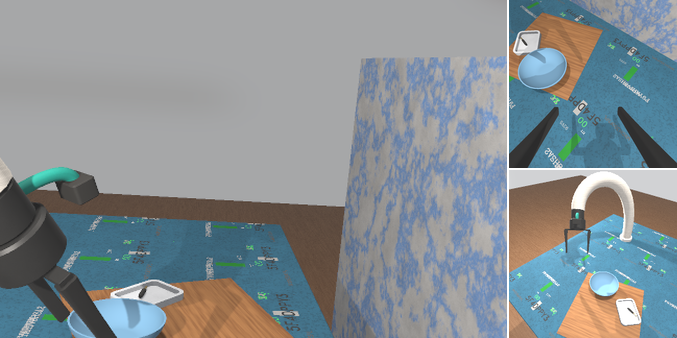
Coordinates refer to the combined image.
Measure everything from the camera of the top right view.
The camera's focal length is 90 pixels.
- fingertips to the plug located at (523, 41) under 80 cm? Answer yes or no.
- yes
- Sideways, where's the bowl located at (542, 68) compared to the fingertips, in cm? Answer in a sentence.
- The left/right displacement of the bowl located at (542, 68) relative to the tool tip is 15.3 cm to the left.
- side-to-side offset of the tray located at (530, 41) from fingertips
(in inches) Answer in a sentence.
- The left/right gap between the gripper fingers and the tray located at (530, 41) measures 8.7 in to the left.
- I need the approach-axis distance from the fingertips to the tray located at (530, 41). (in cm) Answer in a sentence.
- The axial distance from the jaws to the tray located at (530, 41) is 23.2 cm.
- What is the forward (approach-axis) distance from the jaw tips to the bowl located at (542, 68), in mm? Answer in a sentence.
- Along where the gripper points, the separation between its tips and the bowl located at (542, 68) is 163 mm.
